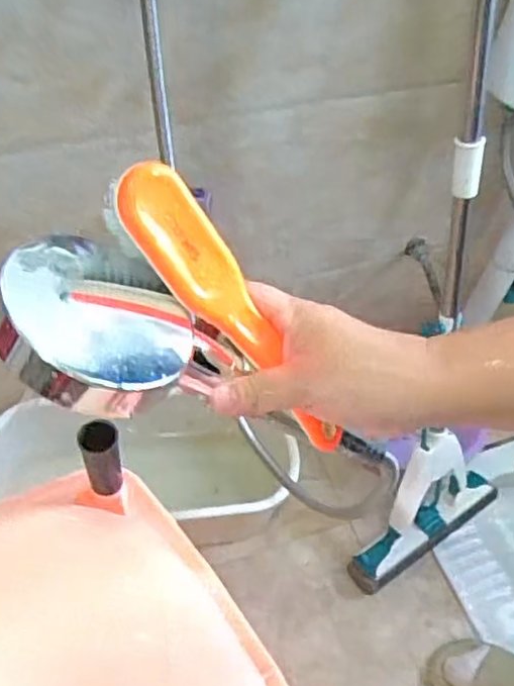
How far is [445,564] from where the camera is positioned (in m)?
1.13

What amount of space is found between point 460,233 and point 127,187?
1.904ft

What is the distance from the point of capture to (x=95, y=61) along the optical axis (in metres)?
0.63

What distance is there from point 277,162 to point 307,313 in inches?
21.47

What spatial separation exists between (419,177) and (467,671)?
0.71 m

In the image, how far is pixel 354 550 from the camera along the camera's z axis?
110.6 centimetres

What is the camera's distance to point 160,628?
0.48 meters

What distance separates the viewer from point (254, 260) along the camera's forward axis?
1014 mm

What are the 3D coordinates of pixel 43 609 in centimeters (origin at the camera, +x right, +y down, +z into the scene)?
(-14.7, 18.4, 47.4)

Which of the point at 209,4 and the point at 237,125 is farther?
the point at 237,125

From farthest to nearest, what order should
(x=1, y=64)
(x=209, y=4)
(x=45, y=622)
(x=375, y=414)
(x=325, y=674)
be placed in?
(x=325, y=674) → (x=209, y=4) → (x=1, y=64) → (x=45, y=622) → (x=375, y=414)

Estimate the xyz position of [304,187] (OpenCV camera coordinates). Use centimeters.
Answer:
(6.3, -20.4, 93.0)

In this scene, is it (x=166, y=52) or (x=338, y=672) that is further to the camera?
(x=338, y=672)

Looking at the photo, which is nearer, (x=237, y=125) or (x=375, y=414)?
(x=375, y=414)

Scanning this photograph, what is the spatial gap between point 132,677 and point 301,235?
26.84 inches

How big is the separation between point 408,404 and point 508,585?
0.93m

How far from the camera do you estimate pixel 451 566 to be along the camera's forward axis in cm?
113.6

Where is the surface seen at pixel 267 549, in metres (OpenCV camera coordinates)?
(0.016, 0.329, 1.103)

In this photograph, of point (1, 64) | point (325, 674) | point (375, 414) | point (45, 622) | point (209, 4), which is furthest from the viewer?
point (325, 674)

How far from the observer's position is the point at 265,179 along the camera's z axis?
887 millimetres

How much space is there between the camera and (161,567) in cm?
48.7

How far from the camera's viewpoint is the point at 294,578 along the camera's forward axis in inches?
42.77

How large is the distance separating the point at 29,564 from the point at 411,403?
0.29m
